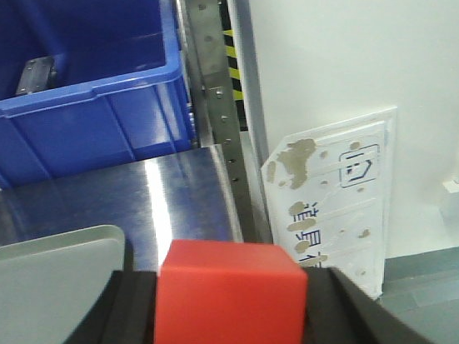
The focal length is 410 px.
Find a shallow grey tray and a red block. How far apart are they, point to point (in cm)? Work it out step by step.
Shallow grey tray: pixel (27, 292), depth ~ 46.4 cm
Red block: pixel (230, 306), depth ~ 9.2 cm
Offset across the image ~ 24.2 cm
Depth offset = 46.4 - 9.2 = 37.2 cm
Straight-line distance = sqrt(offset across the image**2 + depth offset**2) = sqrt(24.2**2 + 37.2**2) = 44.4 cm
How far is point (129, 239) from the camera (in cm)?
50.0
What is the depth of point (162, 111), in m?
0.580
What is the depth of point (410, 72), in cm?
83.7
